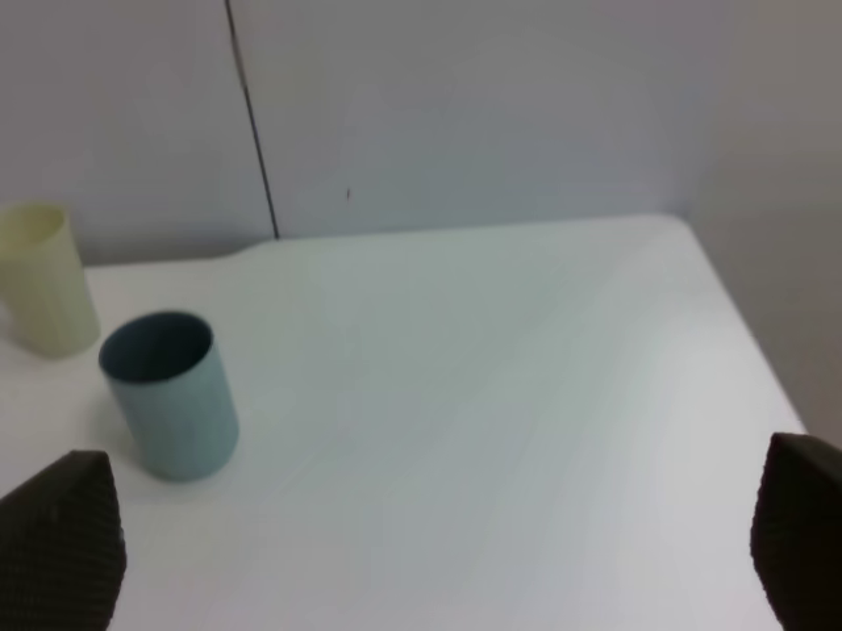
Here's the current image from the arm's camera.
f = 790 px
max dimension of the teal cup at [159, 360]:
11.4 centimeters
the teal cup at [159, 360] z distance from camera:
53.5 centimeters
